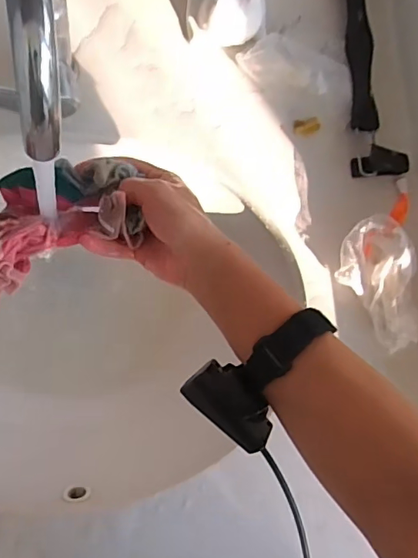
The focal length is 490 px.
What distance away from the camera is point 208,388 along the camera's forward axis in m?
0.344

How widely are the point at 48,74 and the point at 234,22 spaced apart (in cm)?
31.2

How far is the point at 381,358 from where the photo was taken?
1.616 ft

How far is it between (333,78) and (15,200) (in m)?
0.351

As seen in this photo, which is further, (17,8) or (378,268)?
(378,268)

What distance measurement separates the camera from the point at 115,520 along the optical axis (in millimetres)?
405

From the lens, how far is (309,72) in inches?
21.23

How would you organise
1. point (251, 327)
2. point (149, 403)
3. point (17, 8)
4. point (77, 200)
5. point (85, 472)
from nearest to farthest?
point (17, 8) < point (251, 327) < point (77, 200) < point (85, 472) < point (149, 403)

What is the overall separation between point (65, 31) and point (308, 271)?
31.1cm

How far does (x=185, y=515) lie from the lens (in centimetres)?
42.0

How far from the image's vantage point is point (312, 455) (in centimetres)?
31.3

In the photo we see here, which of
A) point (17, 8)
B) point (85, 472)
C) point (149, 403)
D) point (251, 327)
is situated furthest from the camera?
point (149, 403)

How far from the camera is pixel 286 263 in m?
0.519

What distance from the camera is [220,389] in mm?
342

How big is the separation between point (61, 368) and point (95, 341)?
50 mm

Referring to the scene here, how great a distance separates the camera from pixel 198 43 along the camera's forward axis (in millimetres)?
541

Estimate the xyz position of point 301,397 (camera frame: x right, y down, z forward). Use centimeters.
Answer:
(5.9, 7.7, 31.4)

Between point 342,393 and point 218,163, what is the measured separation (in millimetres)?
298

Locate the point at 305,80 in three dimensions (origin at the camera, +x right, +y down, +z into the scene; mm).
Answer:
(96, -199, 545)

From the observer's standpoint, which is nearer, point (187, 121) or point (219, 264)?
point (219, 264)

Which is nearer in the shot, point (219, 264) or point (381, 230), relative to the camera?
point (219, 264)

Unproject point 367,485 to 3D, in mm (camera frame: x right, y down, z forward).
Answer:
(92, 120, 280)

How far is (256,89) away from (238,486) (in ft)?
1.318
